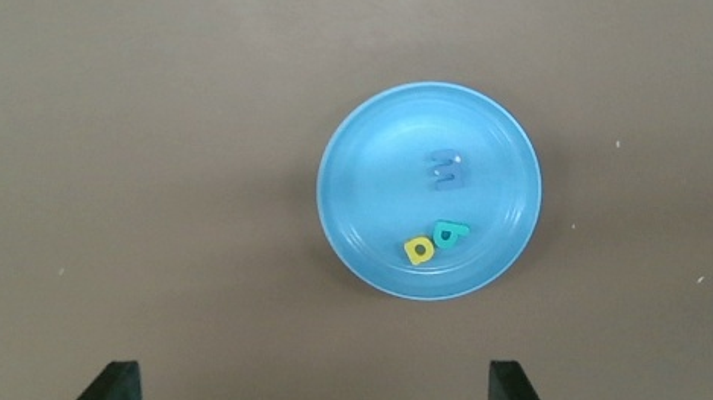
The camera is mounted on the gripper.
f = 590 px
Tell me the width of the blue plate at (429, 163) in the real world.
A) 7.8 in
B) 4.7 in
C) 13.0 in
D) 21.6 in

A) 7.8 in

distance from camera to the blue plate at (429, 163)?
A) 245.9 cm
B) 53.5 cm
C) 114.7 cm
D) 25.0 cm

B) 53.5 cm

